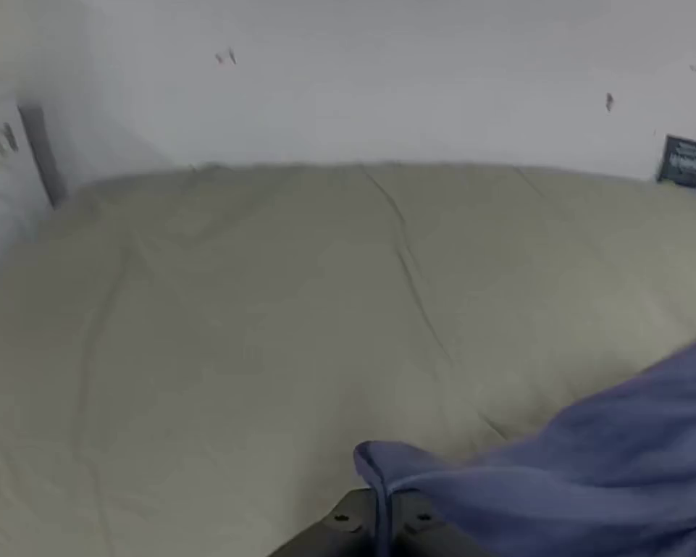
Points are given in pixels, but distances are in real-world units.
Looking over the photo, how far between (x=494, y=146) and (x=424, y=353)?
0.76m

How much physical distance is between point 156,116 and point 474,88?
32.55 inches

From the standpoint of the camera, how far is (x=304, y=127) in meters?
1.01

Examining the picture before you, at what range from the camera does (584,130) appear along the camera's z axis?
3.073 feet

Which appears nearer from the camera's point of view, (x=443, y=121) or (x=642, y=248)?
(x=642, y=248)

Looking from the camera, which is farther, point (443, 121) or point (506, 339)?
point (443, 121)

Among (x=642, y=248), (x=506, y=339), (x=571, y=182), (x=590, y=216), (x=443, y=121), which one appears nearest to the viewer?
(x=506, y=339)

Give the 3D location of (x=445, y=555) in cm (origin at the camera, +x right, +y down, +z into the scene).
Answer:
(1.9, 5.6, 6.9)

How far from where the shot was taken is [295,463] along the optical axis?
34.1 centimetres

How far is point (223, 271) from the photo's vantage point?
589mm

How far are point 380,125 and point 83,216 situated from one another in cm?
73.5

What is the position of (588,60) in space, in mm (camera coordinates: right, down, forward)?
(585, -567, 829)

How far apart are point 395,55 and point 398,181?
0.33 metres

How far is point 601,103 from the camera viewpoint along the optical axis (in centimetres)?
88.7

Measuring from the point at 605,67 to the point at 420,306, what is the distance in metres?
0.87

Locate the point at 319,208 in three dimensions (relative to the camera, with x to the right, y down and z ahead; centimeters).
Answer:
(-5.3, -12.7, 74.2)

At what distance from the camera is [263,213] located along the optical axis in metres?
0.74

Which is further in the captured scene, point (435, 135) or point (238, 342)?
point (435, 135)

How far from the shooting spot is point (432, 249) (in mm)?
611

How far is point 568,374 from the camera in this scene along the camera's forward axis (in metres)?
0.40

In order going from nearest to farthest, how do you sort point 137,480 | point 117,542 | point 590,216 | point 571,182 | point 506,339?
point 117,542, point 137,480, point 506,339, point 590,216, point 571,182

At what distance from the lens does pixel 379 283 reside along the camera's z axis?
0.55 meters

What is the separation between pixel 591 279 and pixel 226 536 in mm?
565
